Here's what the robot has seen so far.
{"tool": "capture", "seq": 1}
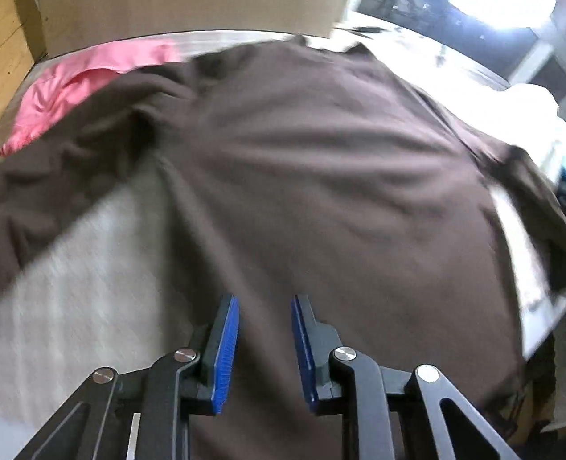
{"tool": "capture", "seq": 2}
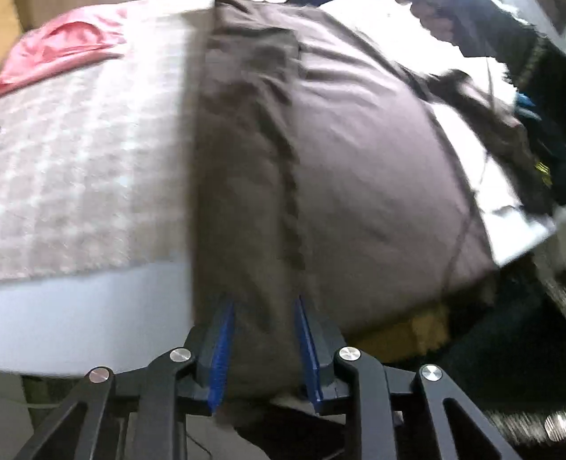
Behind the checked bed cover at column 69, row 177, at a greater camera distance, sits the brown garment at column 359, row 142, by 8cm.
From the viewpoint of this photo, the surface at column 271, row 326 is 18cm away.
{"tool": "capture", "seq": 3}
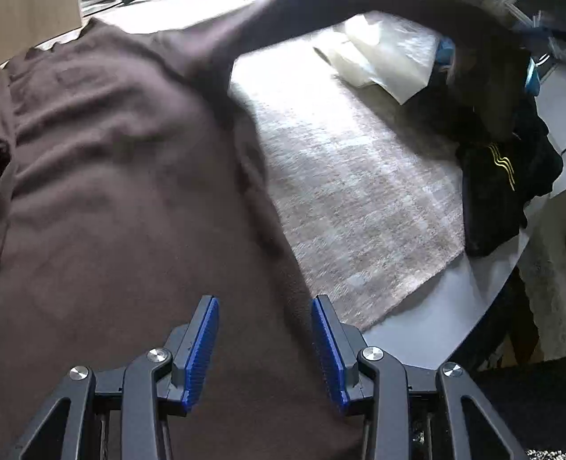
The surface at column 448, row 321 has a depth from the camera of 20cm.
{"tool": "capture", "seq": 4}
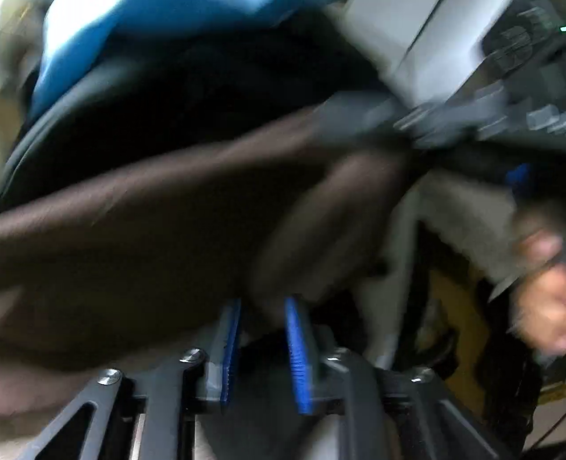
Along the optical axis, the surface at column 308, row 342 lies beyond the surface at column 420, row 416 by 3cm.
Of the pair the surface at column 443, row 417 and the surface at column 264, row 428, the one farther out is the surface at column 264, row 428.
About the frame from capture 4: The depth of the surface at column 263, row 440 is 11cm.
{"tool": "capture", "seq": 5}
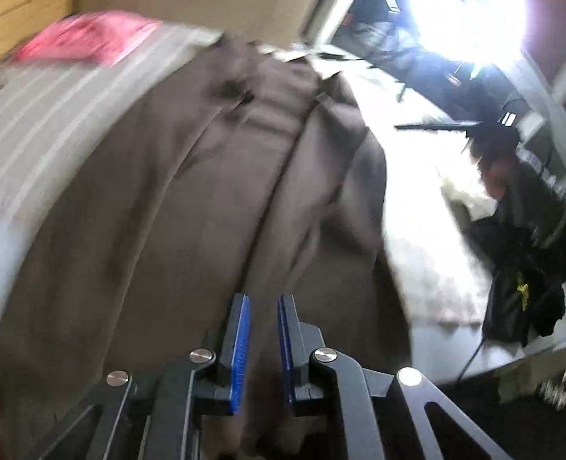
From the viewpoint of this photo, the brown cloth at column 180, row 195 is 22cm away.
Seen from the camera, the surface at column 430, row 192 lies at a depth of 39cm.
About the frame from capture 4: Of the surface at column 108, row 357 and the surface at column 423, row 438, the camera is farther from the surface at column 108, row 357.
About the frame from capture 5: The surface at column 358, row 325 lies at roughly 22cm from the camera.
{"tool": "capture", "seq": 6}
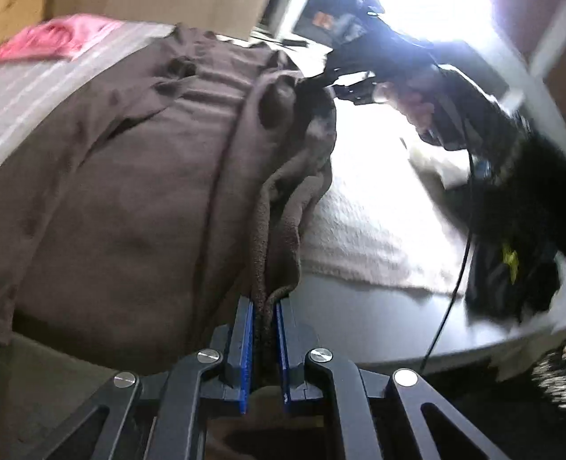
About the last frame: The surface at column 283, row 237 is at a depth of 16cm.
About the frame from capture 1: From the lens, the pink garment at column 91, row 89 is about 24cm away.
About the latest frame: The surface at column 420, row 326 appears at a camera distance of 21cm.
